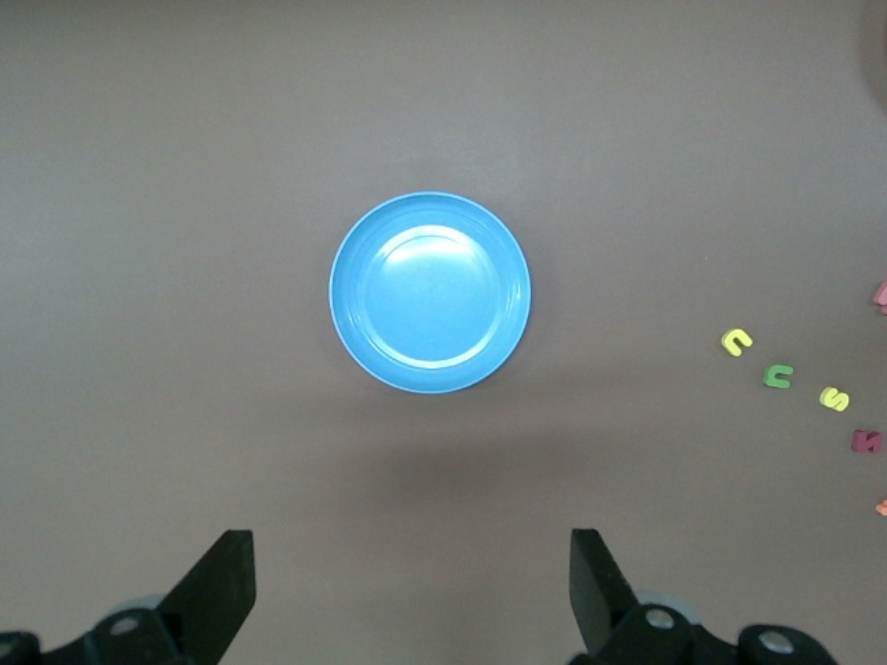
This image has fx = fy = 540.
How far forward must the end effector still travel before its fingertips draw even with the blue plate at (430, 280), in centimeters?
38.6 cm or so.
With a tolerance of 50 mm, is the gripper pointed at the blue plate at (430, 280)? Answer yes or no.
No.
